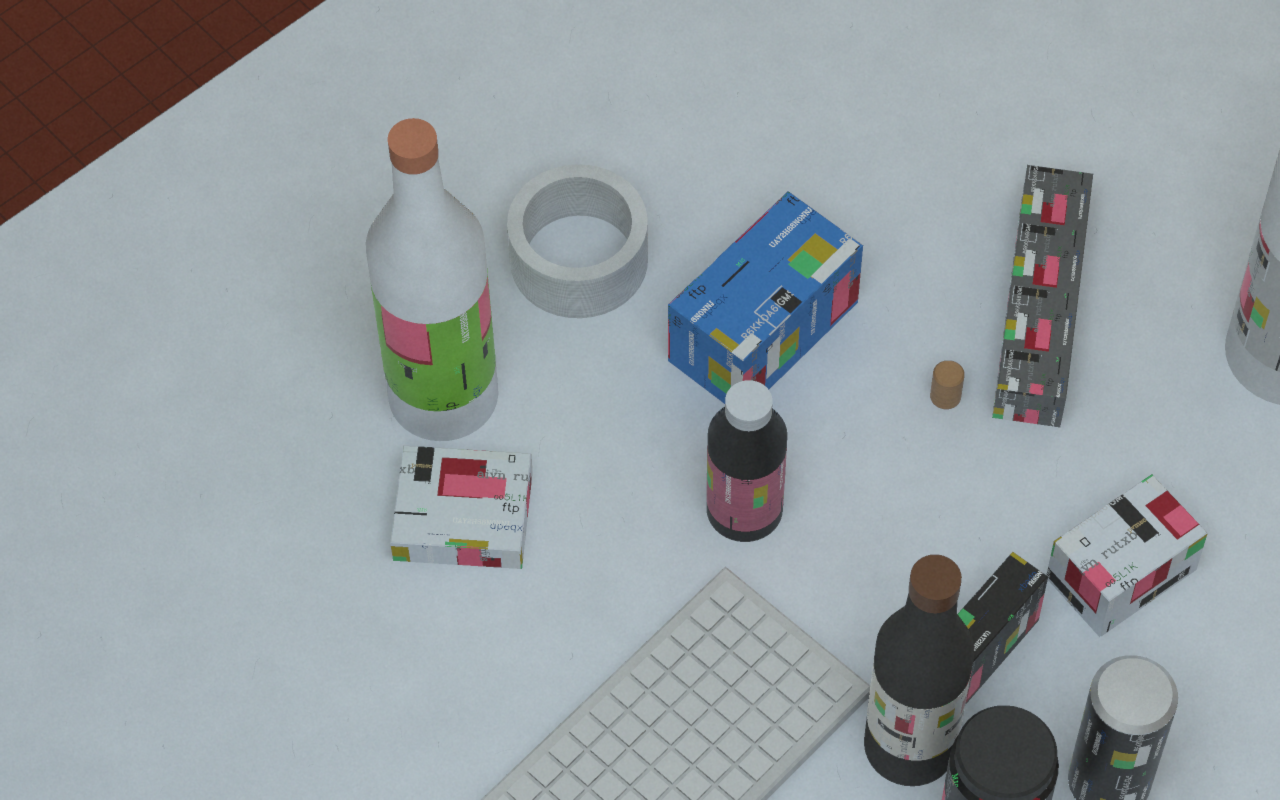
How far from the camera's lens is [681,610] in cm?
206.7

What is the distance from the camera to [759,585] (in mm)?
2092

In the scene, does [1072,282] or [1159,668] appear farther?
[1072,282]

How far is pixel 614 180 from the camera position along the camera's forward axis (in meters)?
2.20

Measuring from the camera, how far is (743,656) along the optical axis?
2046 millimetres

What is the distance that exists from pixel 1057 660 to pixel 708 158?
461mm

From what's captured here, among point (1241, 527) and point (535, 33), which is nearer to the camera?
point (1241, 527)

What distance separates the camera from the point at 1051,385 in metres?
2.12

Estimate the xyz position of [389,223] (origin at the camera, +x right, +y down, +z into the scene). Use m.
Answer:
(-0.157, -0.111, 1.974)

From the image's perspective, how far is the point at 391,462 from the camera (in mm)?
2143

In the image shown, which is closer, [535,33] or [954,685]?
[954,685]

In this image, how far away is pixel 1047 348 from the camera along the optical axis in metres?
2.14

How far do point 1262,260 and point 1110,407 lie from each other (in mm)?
164

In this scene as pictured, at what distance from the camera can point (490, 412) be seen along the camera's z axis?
215.6cm

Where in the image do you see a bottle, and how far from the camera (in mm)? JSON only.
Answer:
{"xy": [431, 296], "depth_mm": 1995}

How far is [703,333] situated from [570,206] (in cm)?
18.0

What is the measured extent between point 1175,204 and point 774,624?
0.45 metres

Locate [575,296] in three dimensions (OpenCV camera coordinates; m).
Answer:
(-0.045, -0.072, 2.177)
